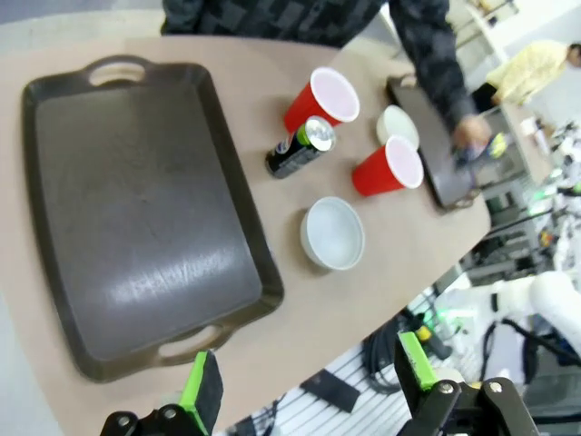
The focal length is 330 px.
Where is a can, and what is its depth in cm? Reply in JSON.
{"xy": [313, 138], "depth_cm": 42.7}
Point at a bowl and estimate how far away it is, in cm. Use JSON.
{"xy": [331, 227], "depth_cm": 51.6}
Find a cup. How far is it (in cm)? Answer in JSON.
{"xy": [329, 97], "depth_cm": 48.8}
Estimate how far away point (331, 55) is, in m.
0.701
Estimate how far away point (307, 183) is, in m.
0.551
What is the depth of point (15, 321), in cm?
26.6
